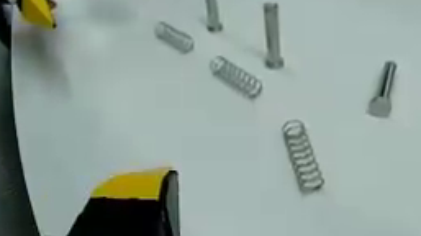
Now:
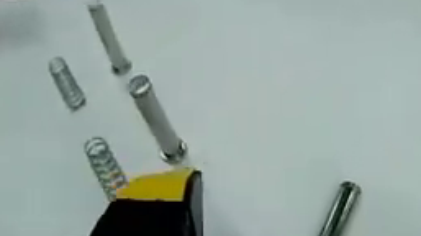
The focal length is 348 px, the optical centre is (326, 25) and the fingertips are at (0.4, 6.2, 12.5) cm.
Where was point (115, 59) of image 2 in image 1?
[211, 21]
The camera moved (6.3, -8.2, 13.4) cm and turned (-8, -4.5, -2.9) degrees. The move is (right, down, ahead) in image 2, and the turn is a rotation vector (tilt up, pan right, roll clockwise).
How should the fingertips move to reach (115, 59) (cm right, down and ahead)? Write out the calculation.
In image 1: (211, 21)
Lens distortion: too large to triangulate
Estimated depth ≈ 21.5 cm
Right of the camera ≈ -15.0 cm
Down from the camera ≈ 2.5 cm
From the fingertips = (right, down, depth) - fingertips = (-15.0, 2.5, 21.5) - (0.4, 6.2, 12.5) = (-15.4, -3.7, 9.0) cm
Is that point where the fingertips would close? no
